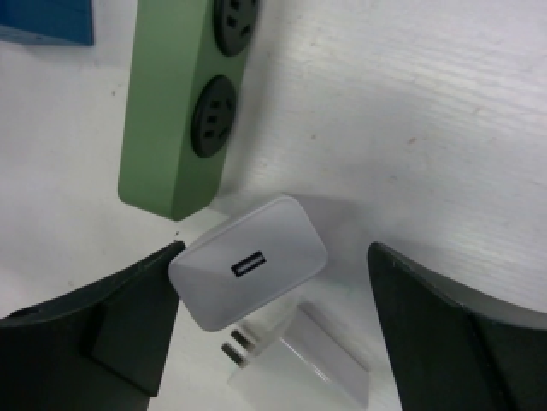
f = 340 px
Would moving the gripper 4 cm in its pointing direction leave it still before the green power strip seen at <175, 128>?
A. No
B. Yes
A
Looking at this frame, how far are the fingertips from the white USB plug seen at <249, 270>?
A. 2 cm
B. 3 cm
B
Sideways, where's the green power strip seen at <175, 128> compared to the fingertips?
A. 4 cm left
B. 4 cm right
A
